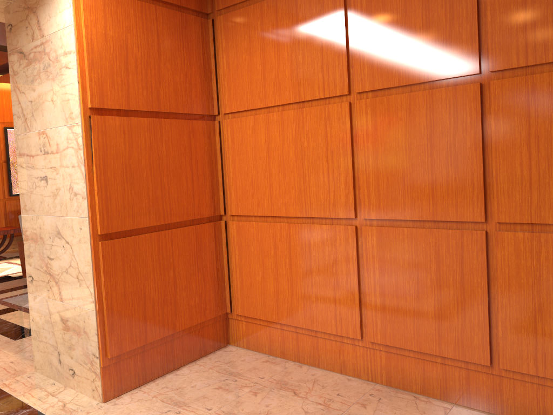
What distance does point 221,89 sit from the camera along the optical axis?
12.3ft

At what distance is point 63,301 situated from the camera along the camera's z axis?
3.29 m

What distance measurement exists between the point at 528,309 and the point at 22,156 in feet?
11.3

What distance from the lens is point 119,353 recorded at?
3.12 m

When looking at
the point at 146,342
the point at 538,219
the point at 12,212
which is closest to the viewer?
the point at 538,219

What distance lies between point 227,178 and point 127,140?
88 cm

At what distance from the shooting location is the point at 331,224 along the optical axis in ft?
10.6

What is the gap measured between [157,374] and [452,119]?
8.55ft

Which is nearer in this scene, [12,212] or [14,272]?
[14,272]

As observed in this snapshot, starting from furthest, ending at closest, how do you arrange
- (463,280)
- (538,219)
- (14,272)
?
(14,272), (463,280), (538,219)

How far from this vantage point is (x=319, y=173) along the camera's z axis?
3.24 meters

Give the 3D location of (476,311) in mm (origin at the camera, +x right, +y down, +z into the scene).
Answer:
(1113, 685, 2662)

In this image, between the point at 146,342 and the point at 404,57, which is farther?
the point at 146,342

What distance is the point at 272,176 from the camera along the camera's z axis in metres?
3.49

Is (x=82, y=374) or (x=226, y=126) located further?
(x=226, y=126)

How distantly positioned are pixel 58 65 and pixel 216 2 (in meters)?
1.30

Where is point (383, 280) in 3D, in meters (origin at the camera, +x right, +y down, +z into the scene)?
(0.67, 0.58, 3.00)

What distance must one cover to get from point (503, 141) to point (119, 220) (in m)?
2.35

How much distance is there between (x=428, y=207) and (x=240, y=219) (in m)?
1.53

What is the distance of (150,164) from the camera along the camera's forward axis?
3338mm

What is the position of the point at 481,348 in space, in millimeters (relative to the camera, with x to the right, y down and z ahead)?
(1139, 891, 2659)

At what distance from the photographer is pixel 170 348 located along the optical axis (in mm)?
3498

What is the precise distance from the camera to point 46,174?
3.31 m
